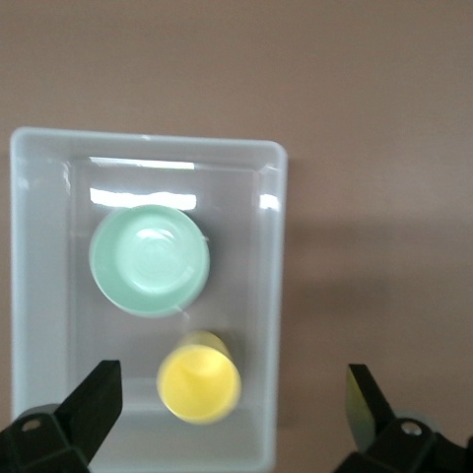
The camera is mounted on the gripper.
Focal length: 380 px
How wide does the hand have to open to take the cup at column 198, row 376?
80 millimetres
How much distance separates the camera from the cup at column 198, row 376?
430 millimetres
